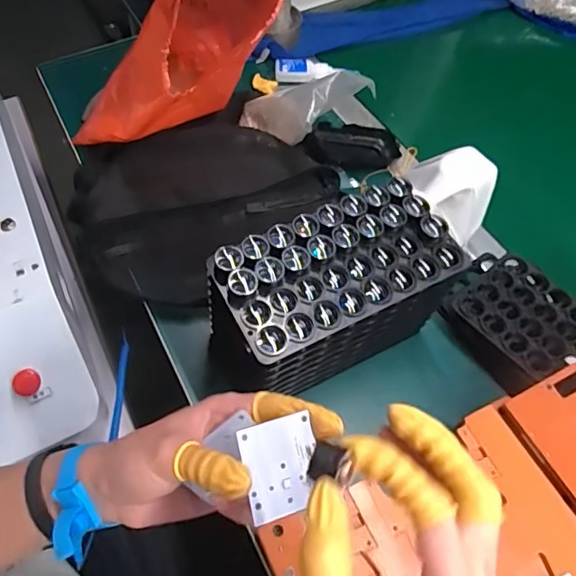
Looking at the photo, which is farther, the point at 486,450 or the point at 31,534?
the point at 486,450

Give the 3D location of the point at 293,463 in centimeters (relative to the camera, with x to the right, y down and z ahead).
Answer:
(0.1, 9.1, 28.4)

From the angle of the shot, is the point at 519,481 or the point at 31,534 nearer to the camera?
the point at 31,534

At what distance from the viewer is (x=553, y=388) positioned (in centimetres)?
46.2

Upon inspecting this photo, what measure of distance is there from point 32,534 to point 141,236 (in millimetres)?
302

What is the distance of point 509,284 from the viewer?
536mm

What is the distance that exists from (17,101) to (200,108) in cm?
61.2

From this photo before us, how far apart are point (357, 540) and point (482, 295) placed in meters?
0.26

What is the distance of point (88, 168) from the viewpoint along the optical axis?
595 mm

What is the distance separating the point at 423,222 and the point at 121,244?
32.1 cm

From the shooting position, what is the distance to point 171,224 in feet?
1.85

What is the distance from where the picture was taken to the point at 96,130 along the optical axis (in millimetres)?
581

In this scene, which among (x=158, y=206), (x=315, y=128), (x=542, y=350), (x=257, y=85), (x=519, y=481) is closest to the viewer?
(x=519, y=481)

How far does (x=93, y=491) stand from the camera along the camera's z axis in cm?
32.0

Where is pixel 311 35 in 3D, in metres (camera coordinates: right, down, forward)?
(0.034, -0.400, 0.771)

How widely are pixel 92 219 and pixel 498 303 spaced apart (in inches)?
16.75

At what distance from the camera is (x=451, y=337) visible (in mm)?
552

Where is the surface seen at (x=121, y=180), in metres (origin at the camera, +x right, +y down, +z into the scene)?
(-0.190, -0.123, 0.545)

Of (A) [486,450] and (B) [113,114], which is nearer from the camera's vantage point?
(A) [486,450]

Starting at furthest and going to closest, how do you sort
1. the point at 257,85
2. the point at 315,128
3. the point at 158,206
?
1. the point at 257,85
2. the point at 315,128
3. the point at 158,206

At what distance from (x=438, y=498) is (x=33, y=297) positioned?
1.551ft

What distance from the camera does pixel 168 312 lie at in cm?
53.2

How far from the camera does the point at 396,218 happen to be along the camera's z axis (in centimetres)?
43.4
